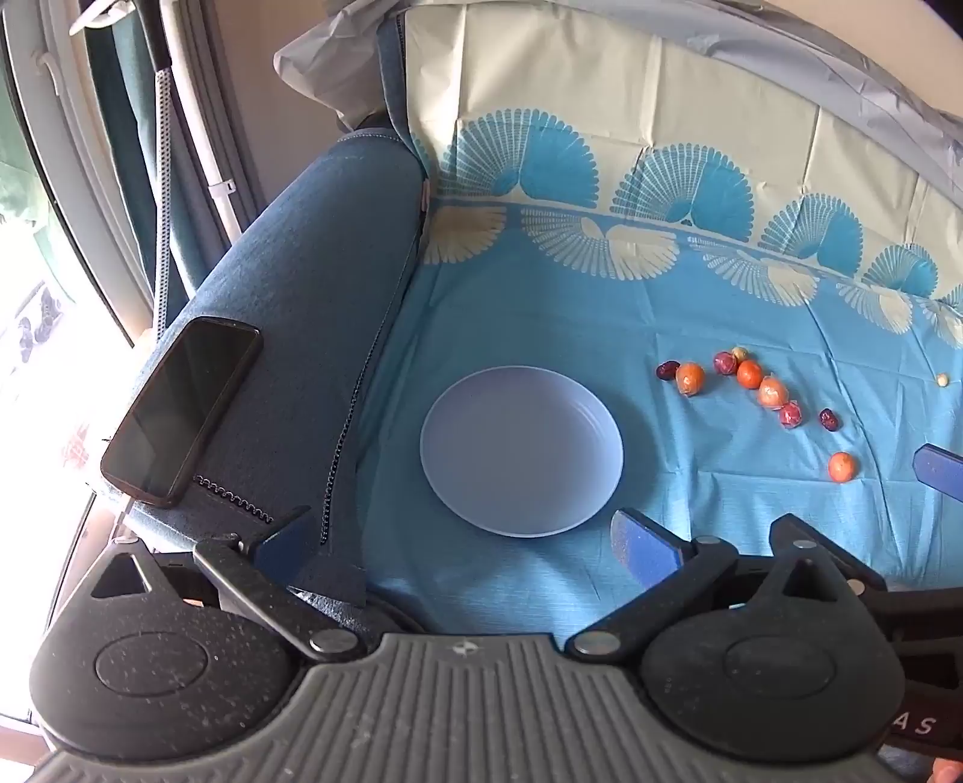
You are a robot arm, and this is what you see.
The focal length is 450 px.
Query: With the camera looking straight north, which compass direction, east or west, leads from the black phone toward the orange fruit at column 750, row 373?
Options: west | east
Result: east
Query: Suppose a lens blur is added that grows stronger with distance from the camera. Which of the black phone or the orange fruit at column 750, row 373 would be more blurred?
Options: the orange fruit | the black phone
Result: the orange fruit
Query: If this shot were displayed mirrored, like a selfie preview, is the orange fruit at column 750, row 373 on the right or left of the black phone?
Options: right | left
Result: left
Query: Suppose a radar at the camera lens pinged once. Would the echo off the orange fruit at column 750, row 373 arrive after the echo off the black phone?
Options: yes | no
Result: yes
